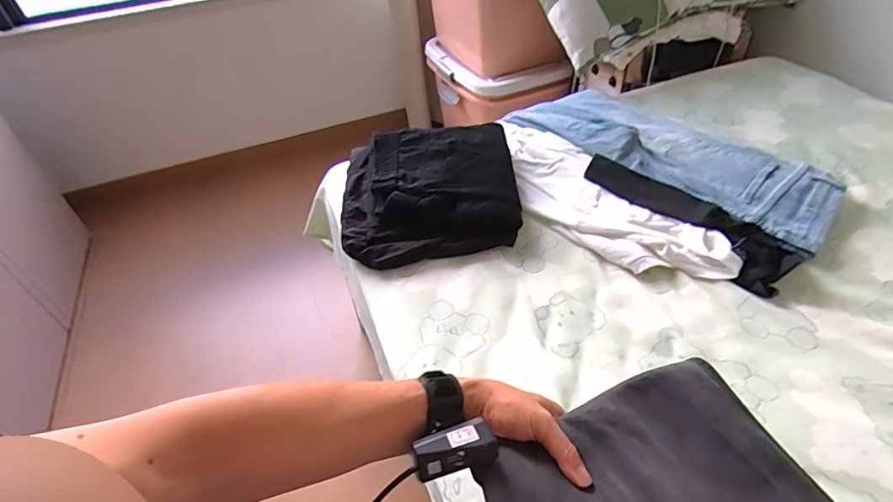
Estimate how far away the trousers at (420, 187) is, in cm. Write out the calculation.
Endpoints: (342, 197), (519, 197)
Actual size ~ 30.9 cm
Size in the image = 519 - 342 = 177 px
Focal length ~ 480 px
Distance from the camera = focal length * actual size / size in the image = 480 * 30.9 / 177 = 83.8 cm
